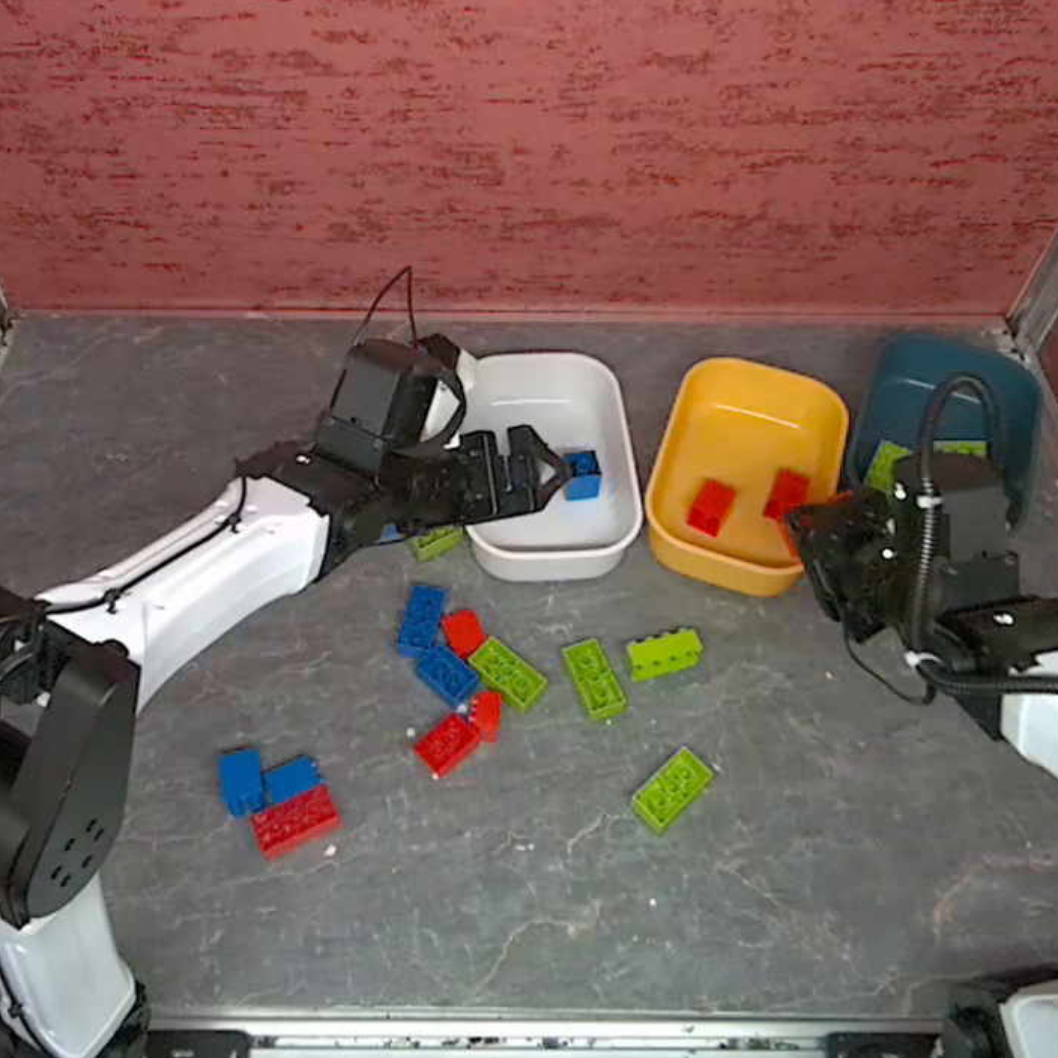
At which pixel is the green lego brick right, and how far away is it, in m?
(680, 649), 0.955 m
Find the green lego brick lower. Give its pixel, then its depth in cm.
(671, 792), 88.2 cm
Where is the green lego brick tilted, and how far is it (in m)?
(504, 668), 0.945 m
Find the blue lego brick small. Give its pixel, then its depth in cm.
(296, 777), 89.1 cm
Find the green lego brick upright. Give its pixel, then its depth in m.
(589, 666), 0.954 m
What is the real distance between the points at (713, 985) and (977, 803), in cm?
27.6
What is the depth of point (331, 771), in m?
0.906
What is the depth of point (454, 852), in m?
0.863
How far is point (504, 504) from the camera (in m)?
0.802
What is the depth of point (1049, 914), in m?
0.844
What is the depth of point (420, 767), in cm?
90.0
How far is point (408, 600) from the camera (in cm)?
99.8
